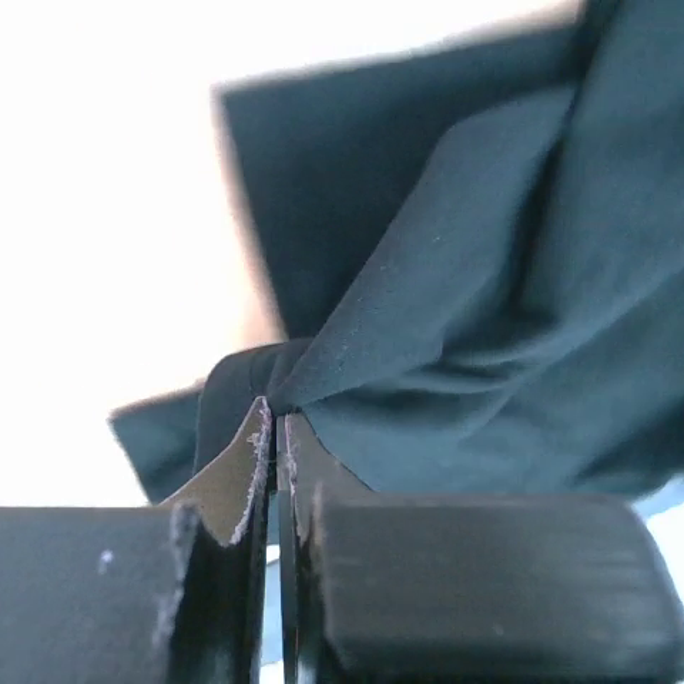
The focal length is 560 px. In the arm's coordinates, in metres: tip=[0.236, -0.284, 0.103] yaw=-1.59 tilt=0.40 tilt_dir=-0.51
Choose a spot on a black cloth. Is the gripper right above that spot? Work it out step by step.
Black cloth: at (499, 227)
Where the gripper would land: (236, 277)
Offset right in the picture ≈ 0.100 m
Offset up in the picture ≈ 0.022 m
Picture right, in the arm's axes = (cos(yaw), sin(yaw)) = (cos(-1.59), sin(-1.59)) = (-0.019, -1.000)
Picture up, in the arm's axes = (-sin(yaw), cos(yaw)) = (1.000, -0.019)
Move = offset right × picture right + offset up × picture up = 0.100 × (-0.019, -1.000) + 0.022 × (1.000, -0.019) = (0.020, -0.100) m
New position = tip + move = (0.236, -0.284) + (0.020, -0.100) = (0.256, -0.384) m
Length of the move = √(0.020² + (-0.100)²) = 0.102 m
Lined up (within 0.02 m)? 0.102 ≥ 0.02, so no
